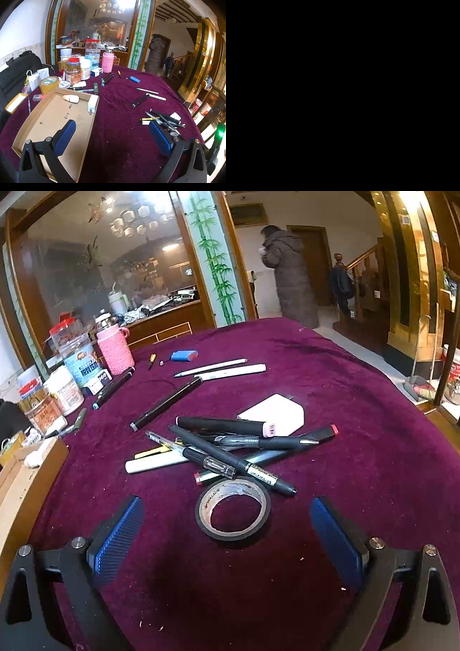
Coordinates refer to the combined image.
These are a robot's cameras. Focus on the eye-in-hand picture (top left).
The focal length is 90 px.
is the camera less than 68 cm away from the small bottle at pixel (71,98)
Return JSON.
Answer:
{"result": true}
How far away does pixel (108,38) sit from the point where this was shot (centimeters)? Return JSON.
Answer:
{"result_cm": 120.3}
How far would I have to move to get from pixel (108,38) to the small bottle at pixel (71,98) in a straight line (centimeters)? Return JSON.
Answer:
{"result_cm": 130.5}
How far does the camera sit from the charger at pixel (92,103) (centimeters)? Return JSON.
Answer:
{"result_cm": 27.0}
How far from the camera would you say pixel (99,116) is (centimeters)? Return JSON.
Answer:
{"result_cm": 28.6}
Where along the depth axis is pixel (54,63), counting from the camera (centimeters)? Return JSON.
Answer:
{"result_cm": 136.7}
